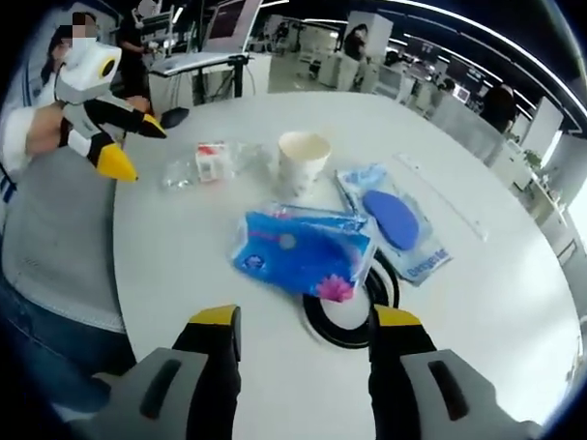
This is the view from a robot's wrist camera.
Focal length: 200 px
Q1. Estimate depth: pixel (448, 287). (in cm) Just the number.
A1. 22.1

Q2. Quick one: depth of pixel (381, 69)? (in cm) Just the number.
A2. 207.7

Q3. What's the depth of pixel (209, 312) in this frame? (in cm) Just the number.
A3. 9.0

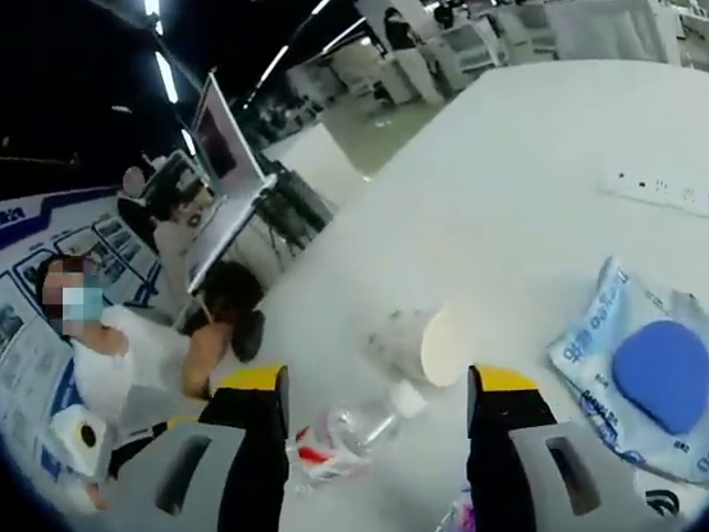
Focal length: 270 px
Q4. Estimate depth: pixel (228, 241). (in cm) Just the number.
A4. 43.8

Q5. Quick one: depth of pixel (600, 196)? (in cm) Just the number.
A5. 20.6

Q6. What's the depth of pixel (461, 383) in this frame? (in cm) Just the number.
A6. 20.7

